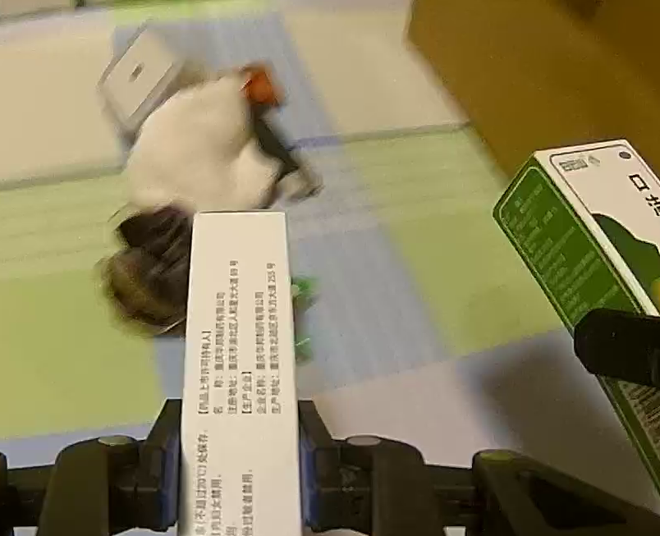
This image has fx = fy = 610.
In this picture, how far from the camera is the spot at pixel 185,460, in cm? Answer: 12.4
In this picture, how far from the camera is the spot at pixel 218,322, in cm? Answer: 14.5
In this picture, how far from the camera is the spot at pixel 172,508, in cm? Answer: 10.7
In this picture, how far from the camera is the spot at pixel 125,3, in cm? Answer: 49.1
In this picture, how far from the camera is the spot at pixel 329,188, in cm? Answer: 38.1
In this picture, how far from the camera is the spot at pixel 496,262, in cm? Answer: 36.2
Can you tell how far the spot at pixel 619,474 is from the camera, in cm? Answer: 28.0
